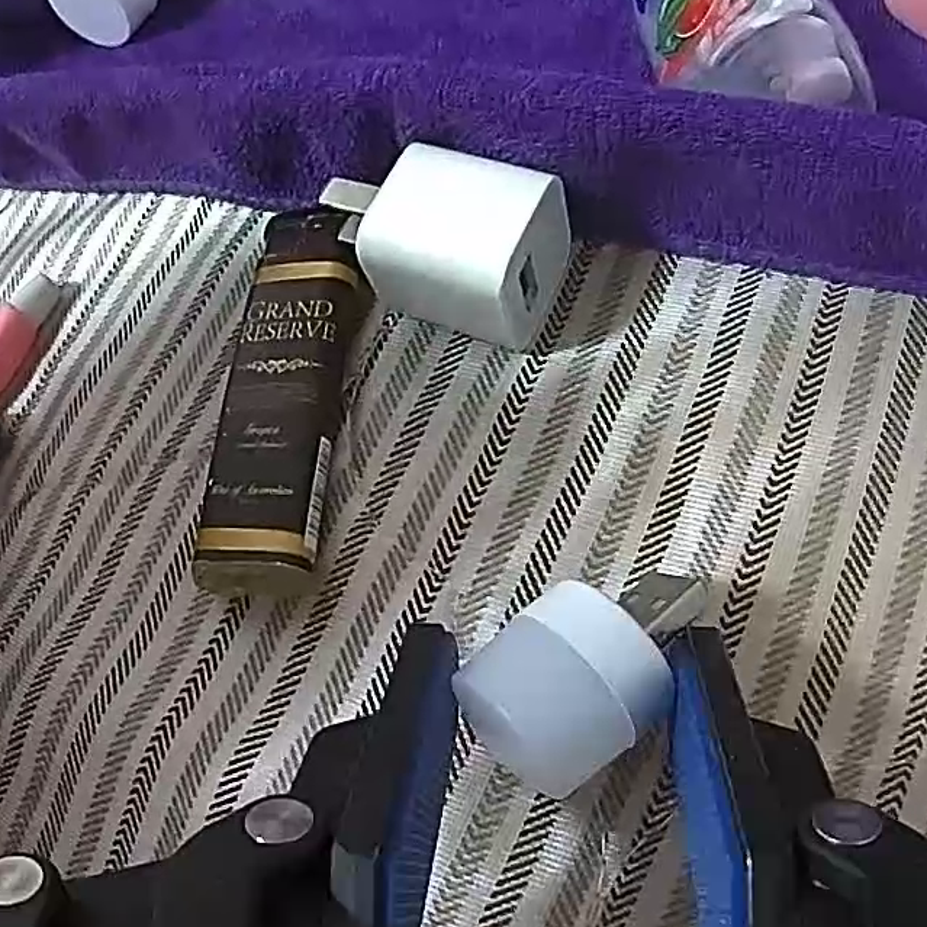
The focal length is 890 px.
After exchanging the two side halves of this picture, would the left half contain the brown bottle near (273, 402)? -> no
On a slide of this picture viewed from its reverse side, which way from the brown bottle near (273, 402) is the small pale USB light near (563, 702), right or left? -> left
With a dark bar growing down from the image's top, would the brown bottle near (273, 402) stay uncovered longer than the small pale USB light near (563, 702)? -> no
If your eyes travel down the frame, which of the small pale USB light near (563, 702) or the brown bottle near (273, 402) is the final one they meet? -> the small pale USB light
